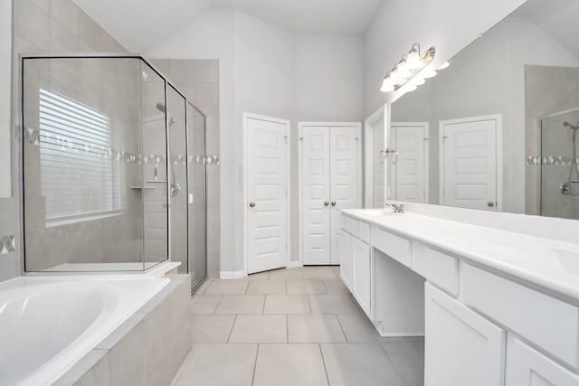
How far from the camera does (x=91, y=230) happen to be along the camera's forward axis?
6.52 ft

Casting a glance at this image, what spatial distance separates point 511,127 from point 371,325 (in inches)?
62.5

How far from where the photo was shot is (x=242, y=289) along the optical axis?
111 inches

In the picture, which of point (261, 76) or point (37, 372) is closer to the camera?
point (37, 372)

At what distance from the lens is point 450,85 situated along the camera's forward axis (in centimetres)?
178

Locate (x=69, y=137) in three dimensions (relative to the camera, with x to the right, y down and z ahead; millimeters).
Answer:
(-1514, -379, 1842)

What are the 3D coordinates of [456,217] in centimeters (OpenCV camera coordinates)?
(106, 16, 170)

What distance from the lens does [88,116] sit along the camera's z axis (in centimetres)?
196

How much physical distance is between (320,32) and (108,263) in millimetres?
3680

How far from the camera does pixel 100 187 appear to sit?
2.00m

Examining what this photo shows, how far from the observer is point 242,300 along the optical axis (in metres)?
2.55

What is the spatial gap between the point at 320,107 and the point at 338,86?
0.39 m

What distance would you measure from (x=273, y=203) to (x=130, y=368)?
2.57 m

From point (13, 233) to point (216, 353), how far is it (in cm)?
144

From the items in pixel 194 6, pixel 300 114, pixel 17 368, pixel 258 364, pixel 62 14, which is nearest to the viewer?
pixel 17 368

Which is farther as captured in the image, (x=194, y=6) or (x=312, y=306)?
(x=194, y=6)

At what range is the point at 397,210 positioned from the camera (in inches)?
96.0

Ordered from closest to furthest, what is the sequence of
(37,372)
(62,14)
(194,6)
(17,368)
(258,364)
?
(37,372), (17,368), (258,364), (62,14), (194,6)

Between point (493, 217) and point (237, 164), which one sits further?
point (237, 164)

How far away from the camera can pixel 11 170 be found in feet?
5.47

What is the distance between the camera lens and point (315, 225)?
3.75m

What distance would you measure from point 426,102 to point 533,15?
0.88 m

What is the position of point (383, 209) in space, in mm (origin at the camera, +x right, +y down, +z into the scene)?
(1004, 175, 2875)
